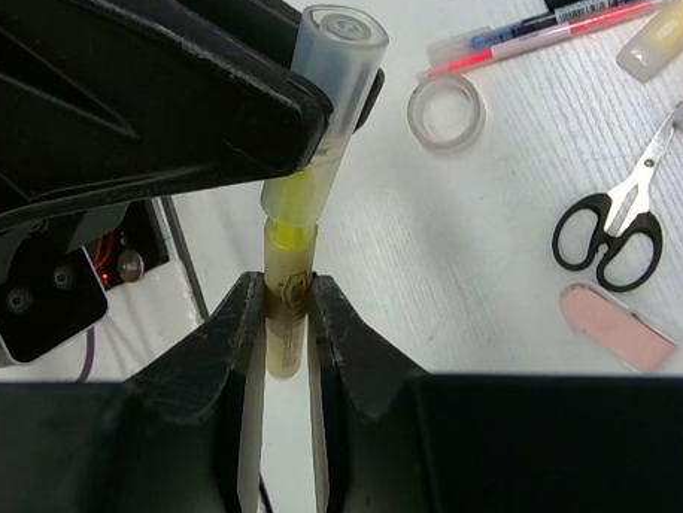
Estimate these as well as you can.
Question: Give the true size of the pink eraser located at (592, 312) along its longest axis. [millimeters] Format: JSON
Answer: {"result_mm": 65}

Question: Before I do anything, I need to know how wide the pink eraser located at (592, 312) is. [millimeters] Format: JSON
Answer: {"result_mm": 24}

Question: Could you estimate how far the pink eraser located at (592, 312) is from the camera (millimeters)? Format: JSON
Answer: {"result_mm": 328}

